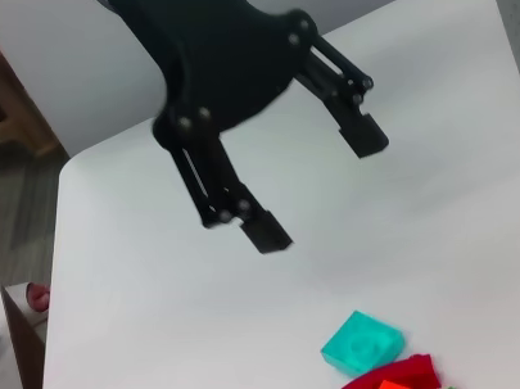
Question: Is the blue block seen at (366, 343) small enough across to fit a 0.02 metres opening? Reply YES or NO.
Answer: NO

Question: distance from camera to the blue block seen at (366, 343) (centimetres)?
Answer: Its depth is about 40.4 centimetres.

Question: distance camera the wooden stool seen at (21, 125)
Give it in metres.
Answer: Estimated at 2.576 metres.

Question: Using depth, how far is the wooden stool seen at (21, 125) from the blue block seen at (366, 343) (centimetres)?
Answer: Close to 229.1 centimetres.

